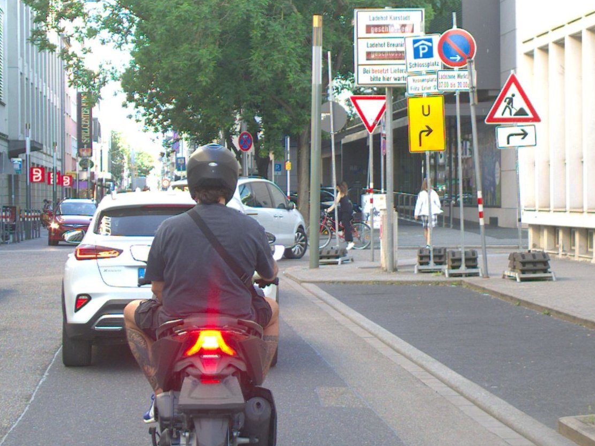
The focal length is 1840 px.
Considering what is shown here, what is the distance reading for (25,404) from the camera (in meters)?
13.1

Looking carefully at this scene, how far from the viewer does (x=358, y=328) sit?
20523 millimetres

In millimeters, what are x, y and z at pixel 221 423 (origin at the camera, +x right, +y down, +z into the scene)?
(-344, 899, 8295)

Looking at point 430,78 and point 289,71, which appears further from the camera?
point 289,71

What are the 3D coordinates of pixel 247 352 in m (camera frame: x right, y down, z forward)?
(-0.23, 0.59, 8.49)

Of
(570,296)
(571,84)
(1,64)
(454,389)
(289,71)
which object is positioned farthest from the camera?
(1,64)

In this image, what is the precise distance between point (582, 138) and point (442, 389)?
18934mm

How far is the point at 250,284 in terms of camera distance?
8877mm

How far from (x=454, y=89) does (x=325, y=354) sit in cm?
1146

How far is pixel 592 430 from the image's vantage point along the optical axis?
36.3ft

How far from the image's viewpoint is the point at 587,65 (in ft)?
104

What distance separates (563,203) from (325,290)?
8.22 metres

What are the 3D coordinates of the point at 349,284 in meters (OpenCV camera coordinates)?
(0.79, 0.95, 28.45)

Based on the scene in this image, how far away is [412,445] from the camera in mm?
11330

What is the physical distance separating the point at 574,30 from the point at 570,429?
21231 millimetres

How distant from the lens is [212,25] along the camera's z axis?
47149mm

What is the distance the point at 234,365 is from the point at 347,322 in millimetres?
13139

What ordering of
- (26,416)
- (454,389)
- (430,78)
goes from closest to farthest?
(26,416) → (454,389) → (430,78)

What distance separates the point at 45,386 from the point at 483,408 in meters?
3.52

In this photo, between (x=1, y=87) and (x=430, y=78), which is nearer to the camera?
(x=430, y=78)

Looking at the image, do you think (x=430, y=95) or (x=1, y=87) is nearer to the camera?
(x=430, y=95)

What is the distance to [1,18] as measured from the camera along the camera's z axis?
73.6 meters

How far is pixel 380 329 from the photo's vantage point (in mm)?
20246
